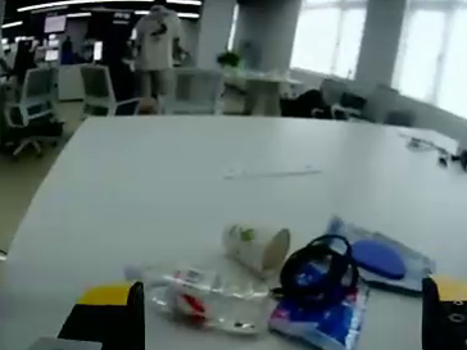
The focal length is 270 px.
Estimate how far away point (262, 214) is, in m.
0.52
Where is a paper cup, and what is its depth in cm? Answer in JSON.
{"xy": [261, 249], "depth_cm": 34.2}
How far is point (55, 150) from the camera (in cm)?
212.9
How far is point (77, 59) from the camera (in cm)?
387.8
